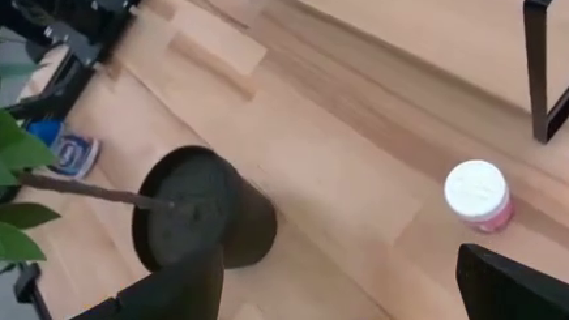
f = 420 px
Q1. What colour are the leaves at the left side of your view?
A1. The leaves are green.

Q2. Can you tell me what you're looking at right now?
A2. I see a wooden surface with a potted plant on the left, a small lidded container on the right, and some dark objects around the edges, with parts of my gripper at the bottom.

Q3. What's the depth of the spot at pixel 484,273 in this frame? Tell me briefly.
A3. Approximately 3.5 inches.

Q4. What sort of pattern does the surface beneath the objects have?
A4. It has a wood-grain pattern made of plank-like strips in lighter and darker tones.

Q5. The spot at pixel 264,94 is how far from the camera? Tell me briefly.
A5. About 19.8 inches from the camera.

